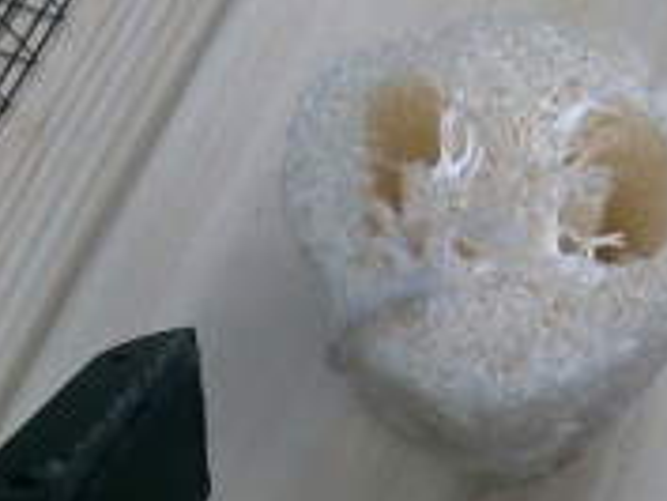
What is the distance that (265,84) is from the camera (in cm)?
20.6

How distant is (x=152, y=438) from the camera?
83 millimetres

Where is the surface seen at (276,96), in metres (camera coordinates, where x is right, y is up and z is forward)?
(-0.013, 0.037, 0.204)

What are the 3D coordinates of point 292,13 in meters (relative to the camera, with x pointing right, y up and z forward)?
(-0.009, 0.058, 0.211)

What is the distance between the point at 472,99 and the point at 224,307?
0.303 ft

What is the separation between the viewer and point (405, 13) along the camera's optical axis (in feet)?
0.681

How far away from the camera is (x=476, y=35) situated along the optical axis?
12.1cm

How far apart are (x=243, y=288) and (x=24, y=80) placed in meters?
0.078

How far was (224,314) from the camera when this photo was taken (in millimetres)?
188

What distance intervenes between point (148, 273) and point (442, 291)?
11.0 centimetres

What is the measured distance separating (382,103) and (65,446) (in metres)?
0.063

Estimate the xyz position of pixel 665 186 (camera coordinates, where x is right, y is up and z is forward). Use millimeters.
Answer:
(45, 9, 108)

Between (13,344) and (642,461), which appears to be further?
(13,344)

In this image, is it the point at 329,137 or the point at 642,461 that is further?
the point at 642,461

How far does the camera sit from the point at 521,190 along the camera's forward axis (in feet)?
0.354

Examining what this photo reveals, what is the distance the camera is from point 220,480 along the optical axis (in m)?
0.177

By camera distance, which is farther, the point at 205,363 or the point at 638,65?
the point at 205,363

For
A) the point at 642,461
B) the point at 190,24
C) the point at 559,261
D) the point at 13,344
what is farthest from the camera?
the point at 190,24

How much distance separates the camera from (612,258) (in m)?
0.108

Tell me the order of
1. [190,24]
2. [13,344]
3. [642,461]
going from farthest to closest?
[190,24] → [13,344] → [642,461]

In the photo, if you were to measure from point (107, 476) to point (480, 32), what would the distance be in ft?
0.269

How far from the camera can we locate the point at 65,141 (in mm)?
207

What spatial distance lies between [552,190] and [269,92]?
0.111 m
